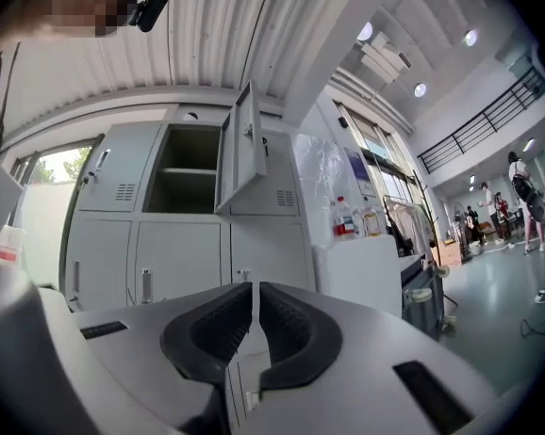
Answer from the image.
> What distance separates the open door near (243, 149) from the camera?
34.3 cm.
> quick q: the spot at (363, 101) under 120 cm from the cam? Reply YES or NO.
NO.
> Depth-wise, which is further back, the spot at (316, 217) or the spot at (181, 92)?
The spot at (181, 92).
> Give me the depth of the spot at (140, 136).
39.9 cm.
